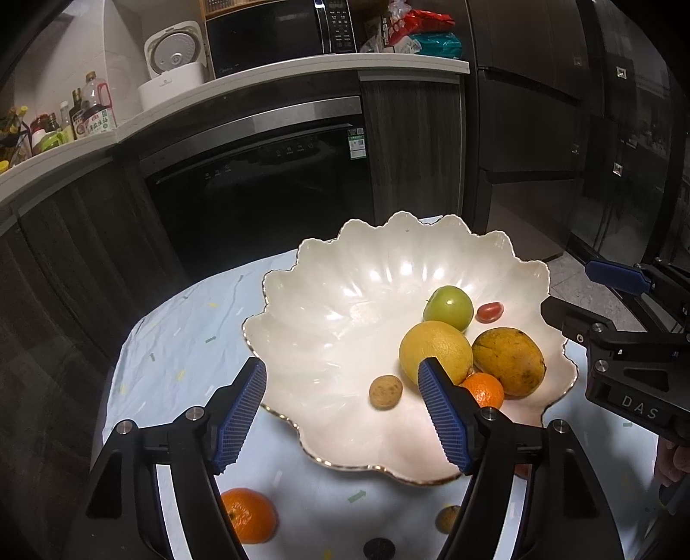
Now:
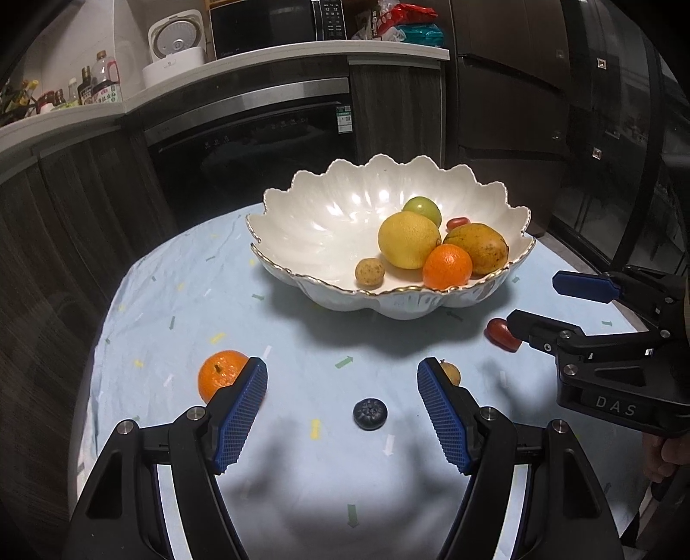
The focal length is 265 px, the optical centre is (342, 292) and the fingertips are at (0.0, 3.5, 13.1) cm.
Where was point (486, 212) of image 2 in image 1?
[523, 295]
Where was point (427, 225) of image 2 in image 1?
[459, 350]
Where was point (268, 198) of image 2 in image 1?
[269, 285]
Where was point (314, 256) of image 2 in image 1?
[324, 360]
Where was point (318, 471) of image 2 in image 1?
out of view
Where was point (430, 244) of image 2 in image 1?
[460, 375]
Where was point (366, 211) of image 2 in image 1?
[386, 288]
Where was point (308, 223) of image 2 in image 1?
[318, 309]
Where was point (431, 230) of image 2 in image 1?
[463, 356]
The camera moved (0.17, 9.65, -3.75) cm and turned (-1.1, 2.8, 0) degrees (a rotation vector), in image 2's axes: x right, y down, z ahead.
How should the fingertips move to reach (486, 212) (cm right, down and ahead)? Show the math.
Same point in image 1: (523, 295)
Lens distortion: too large to triangulate
Estimated depth ≈ 27.1 cm
Right of the camera ≈ 17.1 cm
Down from the camera ≈ -9.5 cm
From the fingertips = (right, down, depth) - fingertips = (17.1, -9.5, 27.1) - (0.0, 3.5, 13.1) = (17.1, -13.0, 14.0) cm
If I closed now, would that point be between the fingertips? no
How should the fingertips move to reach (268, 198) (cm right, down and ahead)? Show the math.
Same point in image 1: (269, 285)
Lens distortion: too large to triangulate
Estimated depth ≈ 28.1 cm
Right of the camera ≈ -8.3 cm
Down from the camera ≈ -10.7 cm
From the fingertips = (right, down, depth) - fingertips = (-8.3, -10.7, 28.1) - (0.0, 3.5, 13.1) = (-8.3, -14.2, 15.0) cm
If I closed now, would that point be between the fingertips? no
